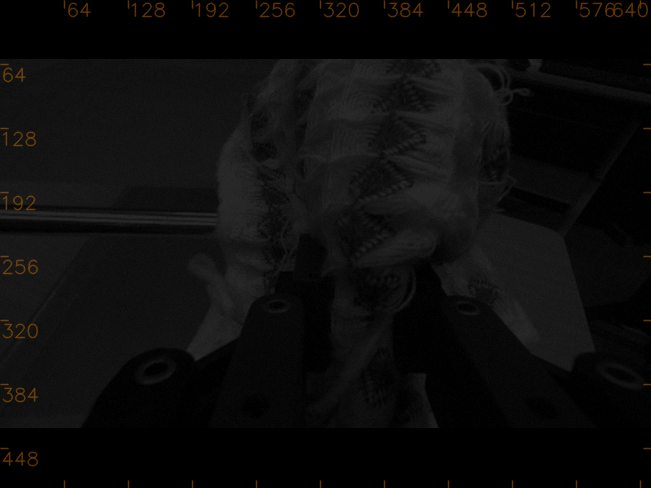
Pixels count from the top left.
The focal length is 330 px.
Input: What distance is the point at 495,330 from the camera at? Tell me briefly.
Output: Around 6.6 cm.
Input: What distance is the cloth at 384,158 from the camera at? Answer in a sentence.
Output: It's 7.4 cm away.
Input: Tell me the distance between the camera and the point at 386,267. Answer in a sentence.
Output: It's about 7.4 cm away.
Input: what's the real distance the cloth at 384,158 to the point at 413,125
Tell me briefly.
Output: Roughly 1.0 cm in a straight line.
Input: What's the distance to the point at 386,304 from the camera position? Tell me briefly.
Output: Close to 7.7 cm.
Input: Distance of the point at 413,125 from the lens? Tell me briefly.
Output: Roughly 7.5 cm.
